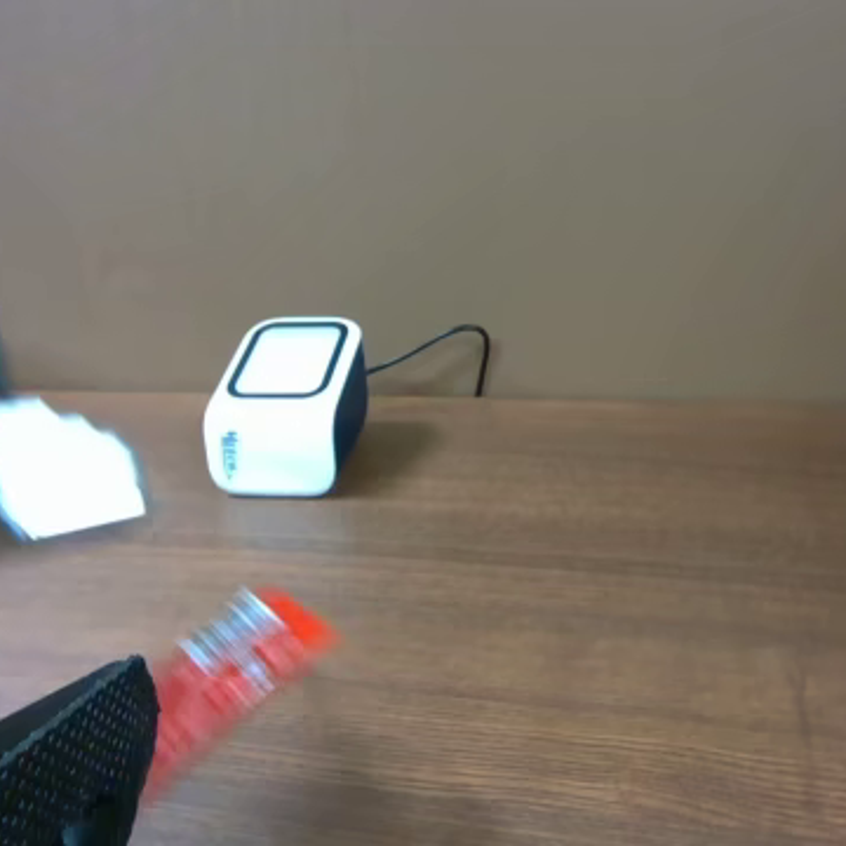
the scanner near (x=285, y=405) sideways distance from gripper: left by 15.6 centimeters
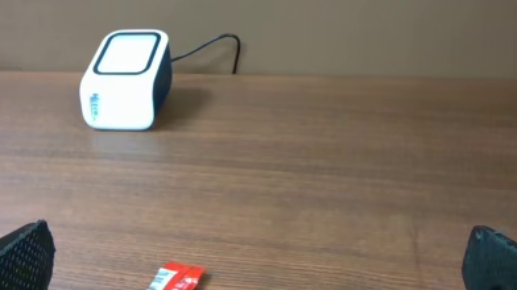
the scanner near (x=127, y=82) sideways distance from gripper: left by 15.4 centimeters
